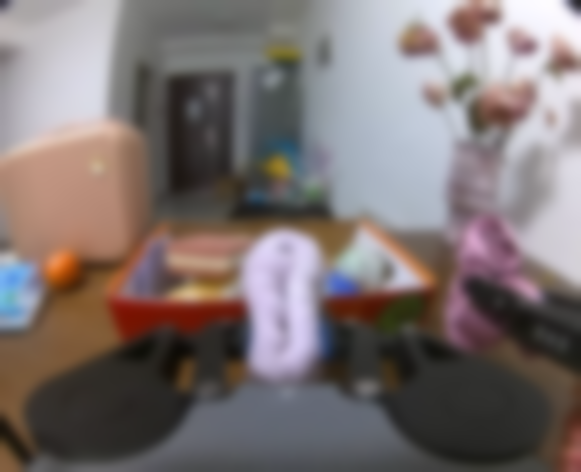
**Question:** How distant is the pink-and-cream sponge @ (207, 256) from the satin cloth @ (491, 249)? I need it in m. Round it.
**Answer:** 0.24

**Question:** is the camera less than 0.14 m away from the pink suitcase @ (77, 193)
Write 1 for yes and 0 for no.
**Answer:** 0

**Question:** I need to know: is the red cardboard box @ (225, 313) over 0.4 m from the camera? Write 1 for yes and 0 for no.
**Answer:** 0

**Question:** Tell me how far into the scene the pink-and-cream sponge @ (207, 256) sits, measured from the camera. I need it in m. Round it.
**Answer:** 0.25

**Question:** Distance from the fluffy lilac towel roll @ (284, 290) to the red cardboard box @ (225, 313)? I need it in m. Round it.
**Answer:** 0.11

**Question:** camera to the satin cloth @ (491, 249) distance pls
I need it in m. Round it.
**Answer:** 0.16

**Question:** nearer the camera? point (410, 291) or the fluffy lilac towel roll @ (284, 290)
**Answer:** fluffy lilac towel roll @ (284, 290)

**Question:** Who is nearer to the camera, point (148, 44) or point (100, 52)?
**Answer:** point (100, 52)

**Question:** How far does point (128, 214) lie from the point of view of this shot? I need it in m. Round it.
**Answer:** 0.37

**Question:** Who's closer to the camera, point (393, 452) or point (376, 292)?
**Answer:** point (393, 452)

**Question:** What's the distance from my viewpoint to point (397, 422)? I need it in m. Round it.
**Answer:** 0.05

